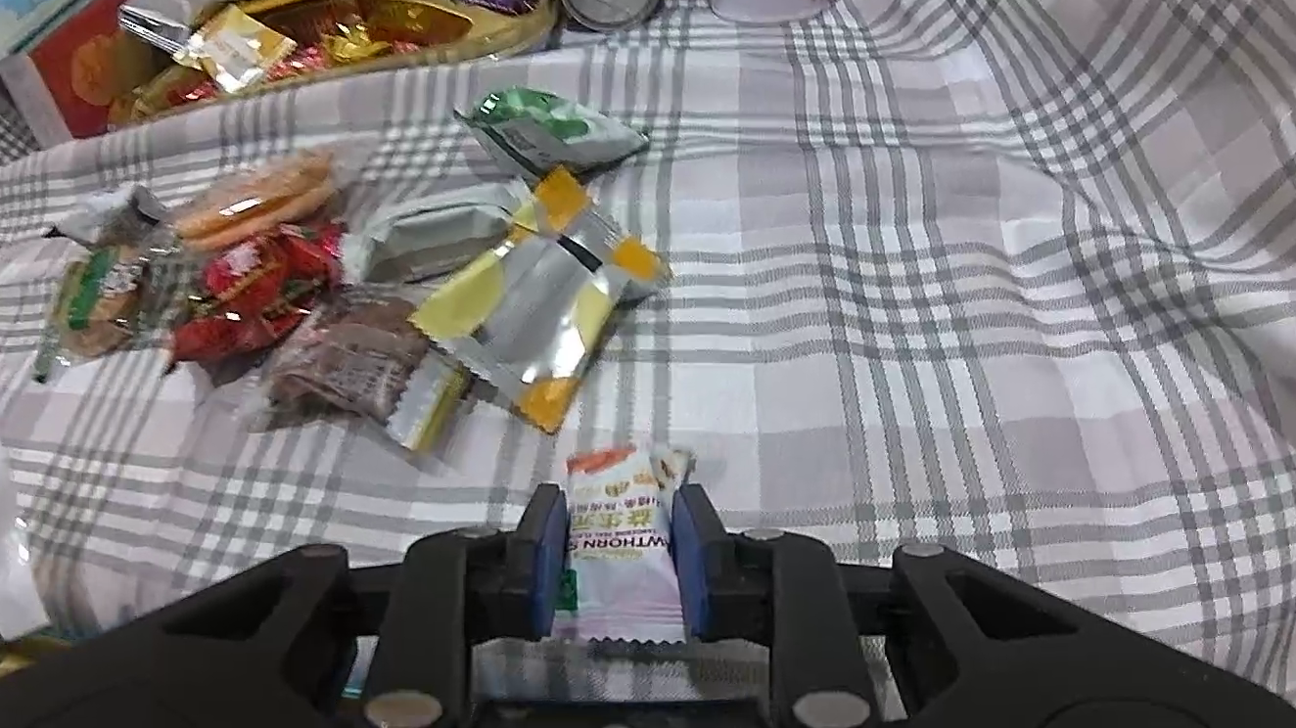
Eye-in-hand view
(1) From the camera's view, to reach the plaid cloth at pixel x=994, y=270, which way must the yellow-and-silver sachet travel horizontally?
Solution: right
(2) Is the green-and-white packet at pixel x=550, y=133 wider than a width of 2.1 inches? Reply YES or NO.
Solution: NO
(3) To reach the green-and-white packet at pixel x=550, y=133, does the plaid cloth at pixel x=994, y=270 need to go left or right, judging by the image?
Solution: left
